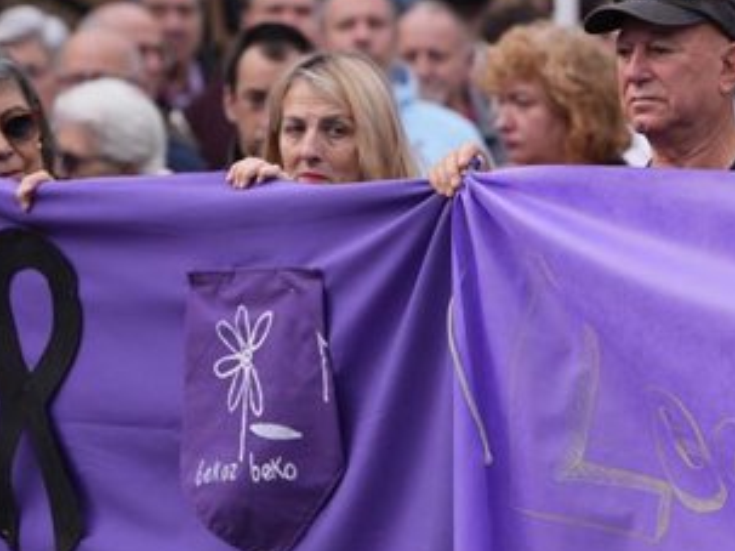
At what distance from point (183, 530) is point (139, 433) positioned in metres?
0.24

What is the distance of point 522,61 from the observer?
14.3 metres

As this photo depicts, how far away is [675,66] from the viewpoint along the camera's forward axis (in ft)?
38.0

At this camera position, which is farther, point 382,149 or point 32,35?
point 32,35

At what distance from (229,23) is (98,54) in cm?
645

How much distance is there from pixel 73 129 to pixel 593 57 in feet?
7.64

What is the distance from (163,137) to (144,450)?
13.6 ft

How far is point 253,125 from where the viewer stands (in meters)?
16.3

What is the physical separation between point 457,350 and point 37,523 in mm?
1458

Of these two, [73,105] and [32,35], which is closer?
[73,105]

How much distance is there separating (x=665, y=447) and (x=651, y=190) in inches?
19.4

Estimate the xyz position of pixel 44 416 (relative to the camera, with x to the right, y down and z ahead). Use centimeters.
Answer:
(-67, 29, 1276)

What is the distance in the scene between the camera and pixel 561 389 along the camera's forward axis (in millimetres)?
11477

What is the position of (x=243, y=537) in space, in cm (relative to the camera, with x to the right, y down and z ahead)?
(-25, 52, 1220)

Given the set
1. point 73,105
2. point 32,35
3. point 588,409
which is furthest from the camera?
point 32,35

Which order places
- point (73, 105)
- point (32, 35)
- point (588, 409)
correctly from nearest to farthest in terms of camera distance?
point (588, 409) → point (73, 105) → point (32, 35)

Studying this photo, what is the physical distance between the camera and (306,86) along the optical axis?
1288 cm

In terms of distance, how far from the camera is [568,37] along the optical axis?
1444 cm

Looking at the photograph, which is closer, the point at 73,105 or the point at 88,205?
the point at 88,205

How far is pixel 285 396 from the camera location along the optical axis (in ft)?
39.4

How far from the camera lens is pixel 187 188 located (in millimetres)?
12448

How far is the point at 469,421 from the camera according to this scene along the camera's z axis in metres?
11.6

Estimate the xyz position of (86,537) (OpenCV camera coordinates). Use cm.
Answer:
(-58, 54, 1269)
